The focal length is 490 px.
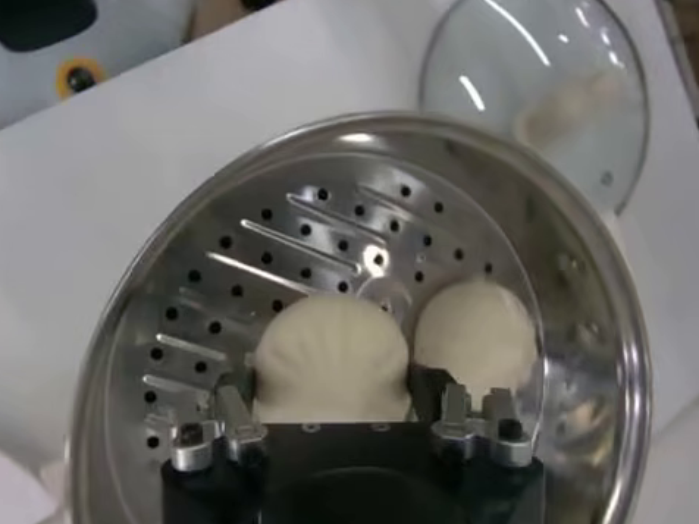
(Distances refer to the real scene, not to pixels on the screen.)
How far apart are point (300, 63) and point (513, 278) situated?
0.26 meters

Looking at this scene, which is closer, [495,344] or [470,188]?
[495,344]

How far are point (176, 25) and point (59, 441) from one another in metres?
0.76

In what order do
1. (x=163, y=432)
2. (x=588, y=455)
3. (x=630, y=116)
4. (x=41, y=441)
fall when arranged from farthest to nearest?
(x=630, y=116)
(x=41, y=441)
(x=588, y=455)
(x=163, y=432)

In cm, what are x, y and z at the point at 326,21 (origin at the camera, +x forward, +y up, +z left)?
(44.0, 21.9, 2.1)

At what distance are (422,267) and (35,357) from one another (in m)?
0.30

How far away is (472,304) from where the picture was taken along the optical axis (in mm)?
286

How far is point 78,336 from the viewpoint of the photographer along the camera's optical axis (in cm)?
36.8

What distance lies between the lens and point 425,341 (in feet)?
0.94

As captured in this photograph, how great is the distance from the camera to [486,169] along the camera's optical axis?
28.2 centimetres

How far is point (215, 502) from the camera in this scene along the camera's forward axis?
0.411ft

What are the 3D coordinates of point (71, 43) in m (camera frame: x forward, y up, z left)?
(0.780, 0.369, 0.470)

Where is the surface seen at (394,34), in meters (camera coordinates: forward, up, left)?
(0.464, 0.216, -0.042)

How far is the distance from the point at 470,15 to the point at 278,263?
36.7 centimetres

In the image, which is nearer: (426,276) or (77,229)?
(426,276)

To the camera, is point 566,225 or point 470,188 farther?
point 470,188

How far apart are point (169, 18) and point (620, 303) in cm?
86.7

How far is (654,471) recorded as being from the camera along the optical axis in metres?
0.56

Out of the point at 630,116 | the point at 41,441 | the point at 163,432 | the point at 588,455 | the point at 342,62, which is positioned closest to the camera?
the point at 163,432

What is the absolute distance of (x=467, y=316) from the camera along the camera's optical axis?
0.28m

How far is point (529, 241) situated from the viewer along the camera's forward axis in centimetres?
31.4

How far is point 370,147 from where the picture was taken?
28.6 centimetres

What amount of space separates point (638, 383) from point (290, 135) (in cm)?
23.4
